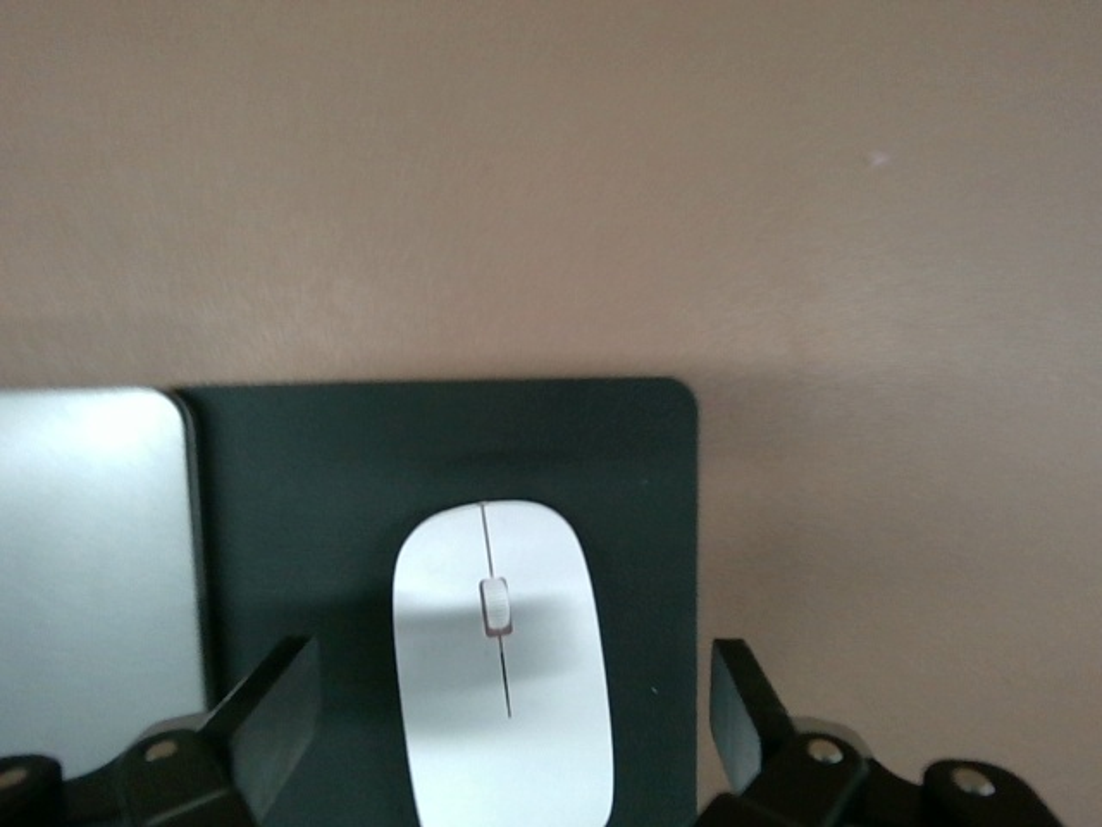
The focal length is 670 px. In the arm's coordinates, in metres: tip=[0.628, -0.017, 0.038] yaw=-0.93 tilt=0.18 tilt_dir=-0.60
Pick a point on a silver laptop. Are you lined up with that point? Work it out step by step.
Silver laptop: pixel (100, 629)
Where the gripper would land: (502, 628)
Gap right in the picture ≈ -0.111 m
Gap up in the picture ≈ 0.007 m
Picture right, in the arm's axes = (cos(yaw), sin(yaw)) = (cos(-0.93), sin(-0.93)) = (0.598, -0.802)
Picture up, in the arm's axes = (-sin(yaw), cos(yaw)) = (0.802, 0.598)
Move = gap right × picture right + gap up × picture up = -0.111 × (0.598, -0.802) + 0.007 × (0.802, 0.598) = (-0.061, 0.093) m
Target = tip + move = (0.628, -0.017) + (-0.061, 0.093) = (0.567, 0.076) m
Length of the move = √((-0.061)² + 0.093²) = 0.111 m
Lined up (within 0.02 m)? 0.111 ≥ 0.02, so no
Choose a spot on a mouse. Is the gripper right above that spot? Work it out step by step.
Mouse: pixel (503, 684)
Where the gripper would land: (502, 628)
Gap right in the picture ≈ 0.000 m
Gap up in the picture ≈ -0.017 m
Picture right, in the arm's axes = (cos(yaw), sin(yaw)) = (cos(-0.93), sin(-0.93)) = (0.598, -0.802)
Picture up, in the arm's axes = (-sin(yaw), cos(yaw)) = (0.802, 0.598)
Move = gap right × picture right + gap up × picture up = 0.000 × (0.598, -0.802) + (-0.017) × (0.802, 0.598) = (-0.014, -0.010) m
Target = tip + move = (0.628, -0.017) + (-0.014, -0.010) = (0.614, -0.027) m
Length of the move = √((-0.014)² + (-0.010)²) = 0.017 m
Lined up (within 0.02 m)? 0.017 < 0.02, so yes
